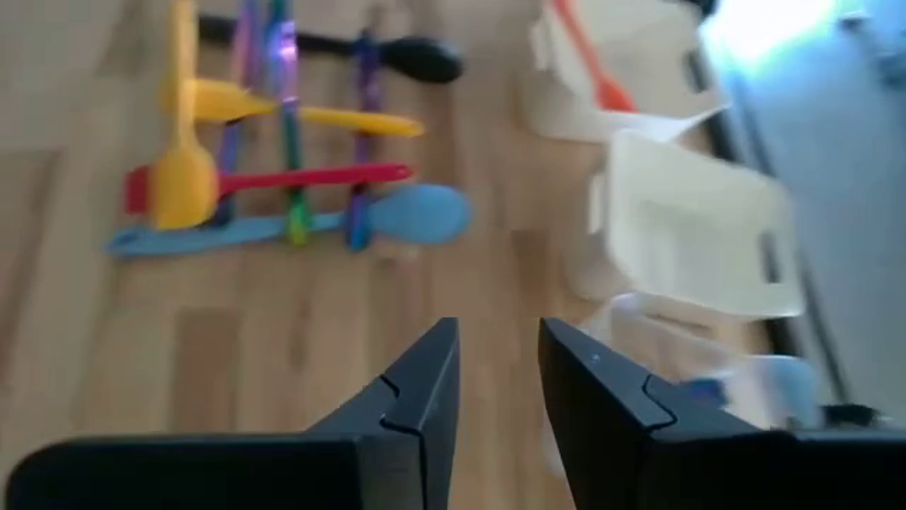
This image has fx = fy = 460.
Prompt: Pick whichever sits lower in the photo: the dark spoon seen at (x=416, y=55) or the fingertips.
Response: the fingertips

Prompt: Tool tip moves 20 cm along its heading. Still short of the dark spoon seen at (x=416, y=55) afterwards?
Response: yes

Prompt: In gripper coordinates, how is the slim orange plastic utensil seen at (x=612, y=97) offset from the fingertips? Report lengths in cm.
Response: 14.4 cm to the right / 4.2 cm up / 40.2 cm forward

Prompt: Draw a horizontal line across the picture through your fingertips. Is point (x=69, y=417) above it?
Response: no

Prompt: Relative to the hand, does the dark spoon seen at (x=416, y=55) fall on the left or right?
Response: left

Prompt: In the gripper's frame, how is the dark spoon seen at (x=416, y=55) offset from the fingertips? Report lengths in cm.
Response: 5.5 cm to the left / 8.1 cm up / 39.4 cm forward

